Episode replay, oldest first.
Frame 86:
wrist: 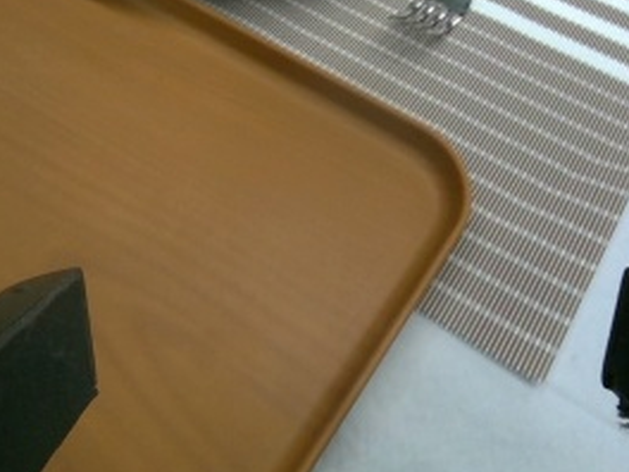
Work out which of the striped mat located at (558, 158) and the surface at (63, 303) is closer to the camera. Checking the striped mat located at (558, 158) against the surface at (63, 303), the one with less depth is the surface at (63, 303).
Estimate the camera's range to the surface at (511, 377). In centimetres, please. The surface at (511, 377) has a depth from the camera of 17.5 cm.
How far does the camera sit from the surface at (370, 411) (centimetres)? The surface at (370, 411) has a depth from the camera of 16.7 cm.
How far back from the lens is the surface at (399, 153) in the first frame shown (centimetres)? The depth at the surface at (399, 153) in the first frame shown is 20.9 cm.
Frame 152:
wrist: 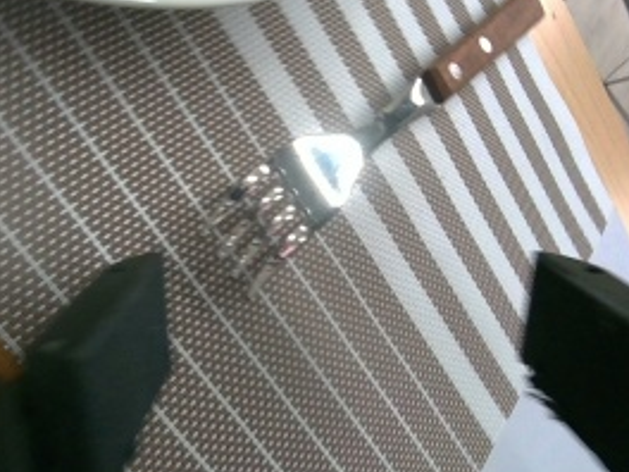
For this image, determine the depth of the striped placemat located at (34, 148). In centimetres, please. The striped placemat located at (34, 148) lies at roughly 10.3 cm from the camera.
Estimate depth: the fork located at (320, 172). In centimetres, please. Looking through the camera, the fork located at (320, 172) is about 14.6 cm away.
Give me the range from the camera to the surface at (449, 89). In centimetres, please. In this image, the depth of the surface at (449, 89) is roughly 17.1 cm.
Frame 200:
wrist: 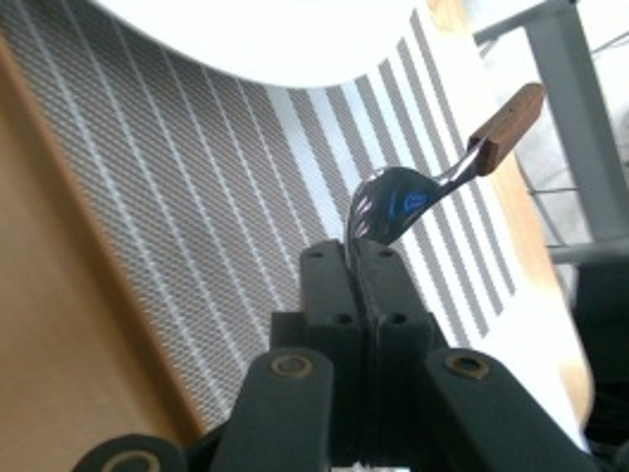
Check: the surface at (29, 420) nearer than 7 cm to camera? nope
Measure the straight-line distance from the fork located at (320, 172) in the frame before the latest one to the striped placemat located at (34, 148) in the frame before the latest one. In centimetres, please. Measured point to point, the fork located at (320, 172) in the frame before the latest one and the striped placemat located at (34, 148) in the frame before the latest one are 7.2 cm apart.
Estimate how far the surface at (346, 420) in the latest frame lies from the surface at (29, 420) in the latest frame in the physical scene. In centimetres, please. The actual distance between the surface at (29, 420) in the latest frame and the surface at (346, 420) in the latest frame is close to 8.2 cm.
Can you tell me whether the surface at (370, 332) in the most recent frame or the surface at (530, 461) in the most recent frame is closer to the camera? In the comparison between the surface at (370, 332) in the most recent frame and the surface at (530, 461) in the most recent frame, the closer to the camera is the surface at (530, 461) in the most recent frame.
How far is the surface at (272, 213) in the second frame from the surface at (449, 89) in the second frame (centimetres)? The distance separating the surface at (272, 213) in the second frame and the surface at (449, 89) in the second frame is roughly 7.8 cm.
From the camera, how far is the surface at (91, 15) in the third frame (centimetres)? Relative to the camera, the surface at (91, 15) in the third frame sits at a depth of 14.5 cm.
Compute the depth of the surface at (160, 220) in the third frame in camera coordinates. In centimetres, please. The surface at (160, 220) in the third frame appears at a camera distance of 15.3 cm.
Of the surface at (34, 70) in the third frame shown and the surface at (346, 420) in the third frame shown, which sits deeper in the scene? Checking the surface at (34, 70) in the third frame shown against the surface at (346, 420) in the third frame shown, the farther from the camera turns out to be the surface at (34, 70) in the third frame shown.
